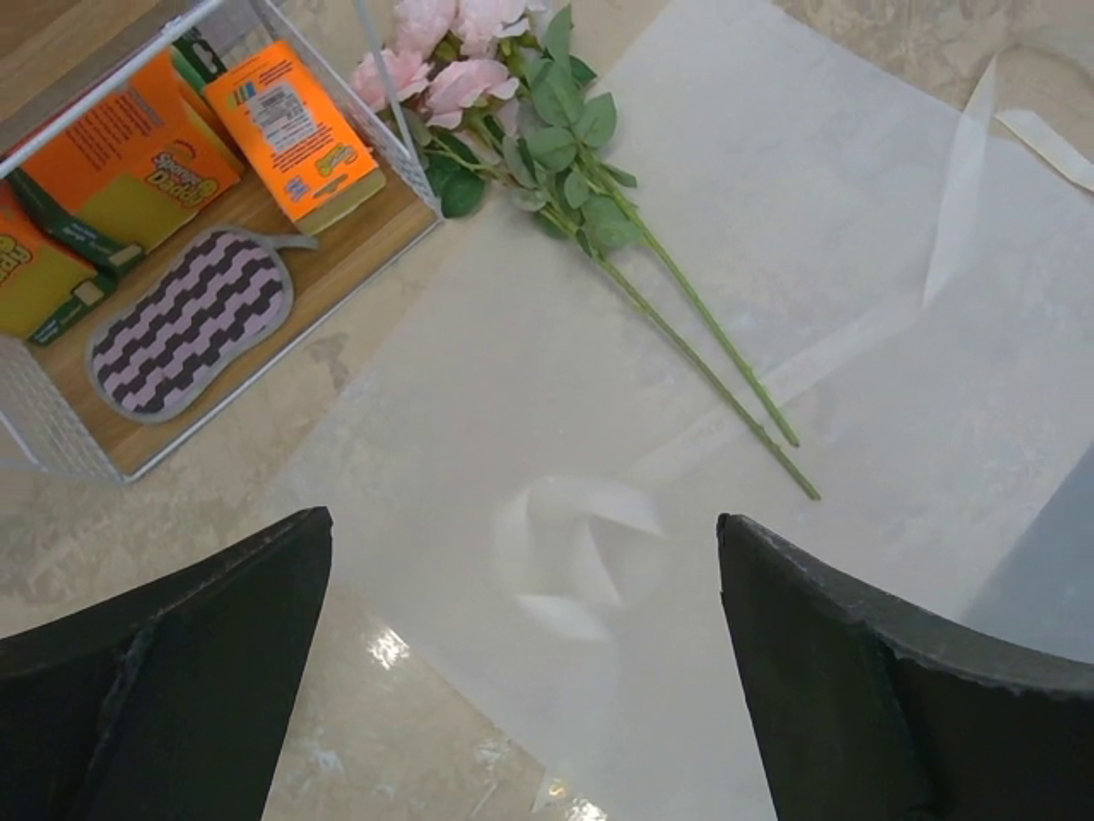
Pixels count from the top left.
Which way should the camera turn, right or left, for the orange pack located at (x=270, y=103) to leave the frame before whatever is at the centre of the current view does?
right
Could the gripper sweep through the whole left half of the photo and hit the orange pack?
yes
